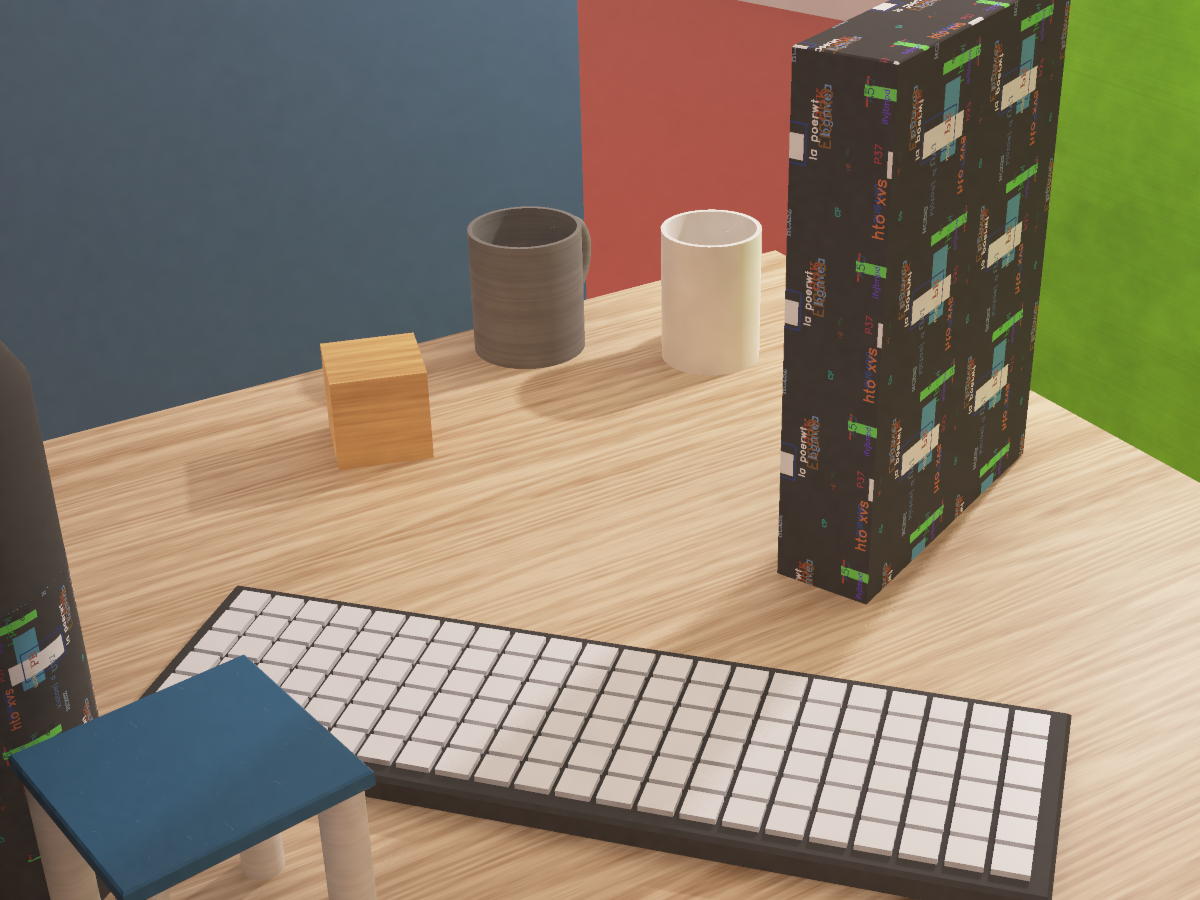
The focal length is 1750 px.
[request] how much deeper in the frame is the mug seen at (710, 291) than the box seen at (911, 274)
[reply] Approximately 281 millimeters.
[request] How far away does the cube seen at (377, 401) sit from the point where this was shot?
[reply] Approximately 1053 millimeters.
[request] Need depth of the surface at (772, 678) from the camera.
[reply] Approximately 849 millimeters.
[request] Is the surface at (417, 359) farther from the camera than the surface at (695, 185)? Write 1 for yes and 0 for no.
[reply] 0
